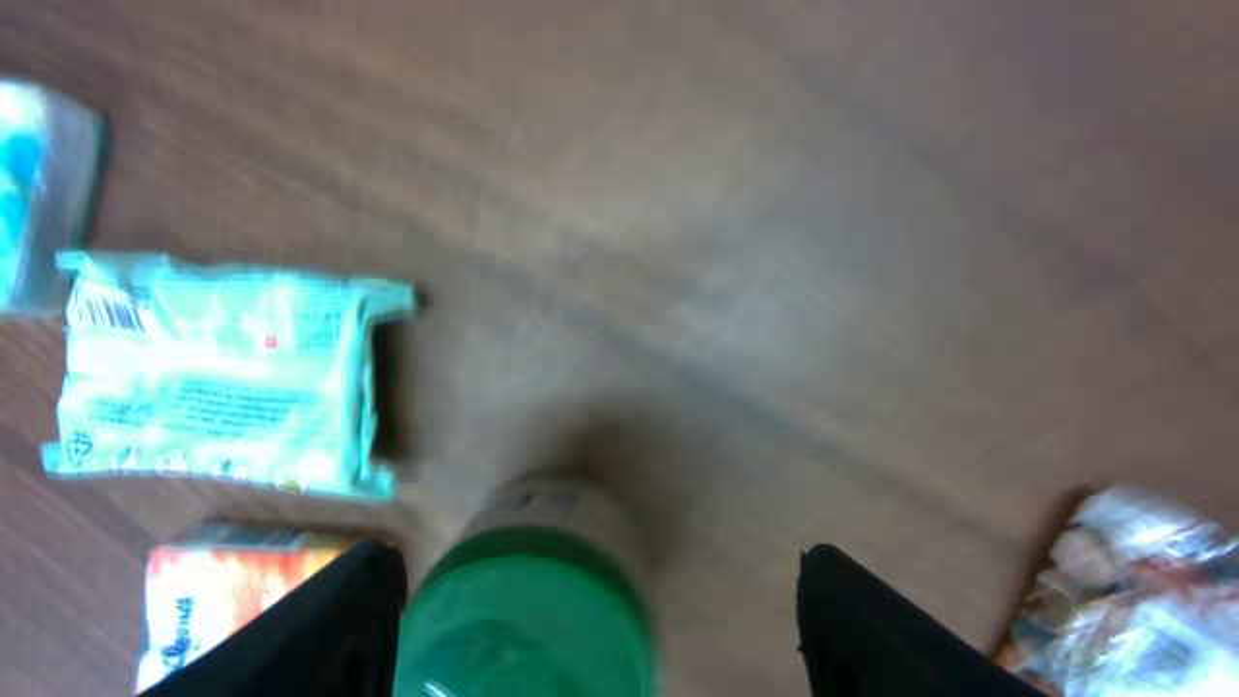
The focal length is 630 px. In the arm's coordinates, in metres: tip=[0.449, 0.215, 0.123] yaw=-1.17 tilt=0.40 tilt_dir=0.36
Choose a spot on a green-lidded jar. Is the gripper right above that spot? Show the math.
Green-lidded jar: at (527, 618)
Going straight down, the gripper lands at: (610, 431)
Error right in the image ≈ -0.017 m
Error up in the image ≈ -0.021 m
Image right, in the arm's axes = (cos(yaw), sin(yaw)) = (cos(-1.17), sin(-1.17)) = (0.390, -0.921)
Image up, in the arm's axes = (-sin(yaw), cos(yaw)) = (0.921, 0.390)
Move = error right · image right + error up · image up = -0.017 · (0.390, -0.921) + (-0.021) · (0.921, 0.390) = (-0.026, 0.007) m
Target = tip + move = (0.449, 0.215) + (-0.026, 0.007) = (0.423, 0.222) m
Length of the move = √((-0.026)² + 0.007²) = 0.027 m
Lined up (within 0.02 m)? 0.027 ≥ 0.02, so no
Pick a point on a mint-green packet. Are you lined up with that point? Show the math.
Mint-green packet: at (221, 370)
Going straight down, the gripper lands at: (610, 431)
Error right in the image ≈ -0.126 m
Error up in the image ≈ 0.022 m
Image right, in the arm's axes = (cos(yaw), sin(yaw)) = (cos(-1.17), sin(-1.17)) = (0.390, -0.921)
Image up, in the arm's axes = (-sin(yaw), cos(yaw)) = (0.921, 0.390)
Move = error right · image right + error up · image up = -0.126 · (0.390, -0.921) + 0.022 · (0.921, 0.390) = (-0.029, 0.125) m
Target = tip + move = (0.449, 0.215) + (-0.029, 0.125) = (0.420, 0.340) m
Length of the move = √((-0.029)² + 0.125²) = 0.128 m
Lined up (within 0.02 m)? 0.128 ≥ 0.02, so no
